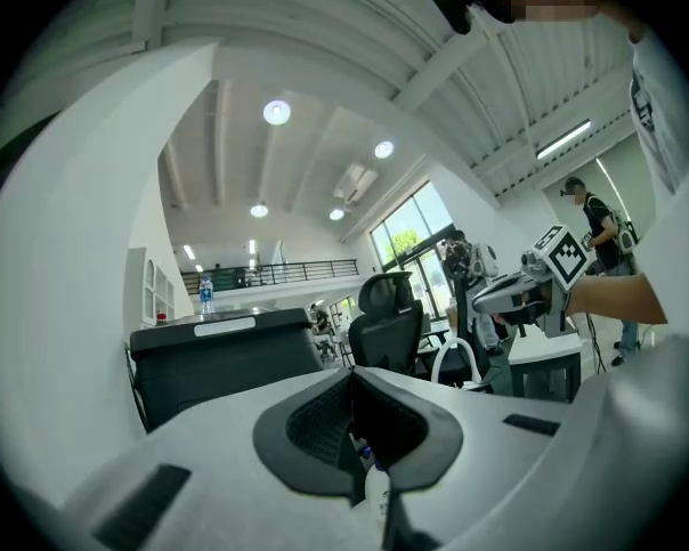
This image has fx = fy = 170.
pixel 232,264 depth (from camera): 199 in
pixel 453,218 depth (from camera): 161 in
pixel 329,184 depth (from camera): 201 in
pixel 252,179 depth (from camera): 174 in
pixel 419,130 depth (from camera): 57 in
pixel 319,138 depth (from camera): 146 in
